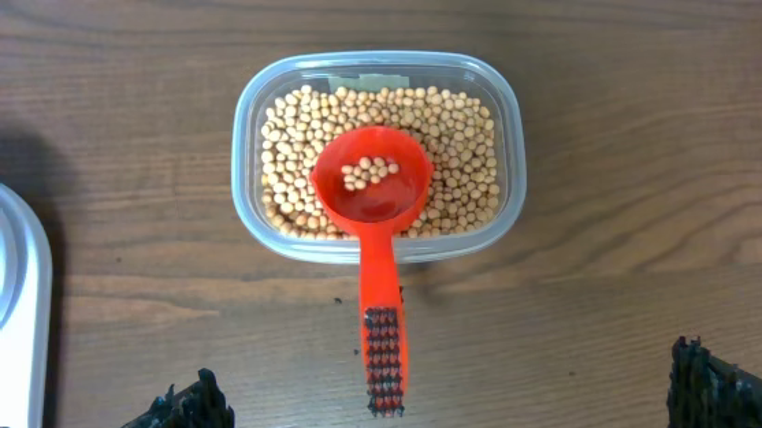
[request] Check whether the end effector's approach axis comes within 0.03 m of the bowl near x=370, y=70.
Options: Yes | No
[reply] No
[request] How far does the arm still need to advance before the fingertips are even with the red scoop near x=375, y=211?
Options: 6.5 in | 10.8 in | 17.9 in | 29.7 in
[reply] 6.5 in
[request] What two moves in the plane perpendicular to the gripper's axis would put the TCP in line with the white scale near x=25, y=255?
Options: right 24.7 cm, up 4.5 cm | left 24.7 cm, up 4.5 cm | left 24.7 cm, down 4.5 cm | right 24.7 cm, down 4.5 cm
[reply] left 24.7 cm, down 4.5 cm
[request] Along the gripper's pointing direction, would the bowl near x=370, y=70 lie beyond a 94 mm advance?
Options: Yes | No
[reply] Yes
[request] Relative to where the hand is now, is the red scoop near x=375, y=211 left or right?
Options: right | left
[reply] left
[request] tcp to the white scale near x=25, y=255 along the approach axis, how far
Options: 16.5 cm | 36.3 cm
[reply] 16.5 cm
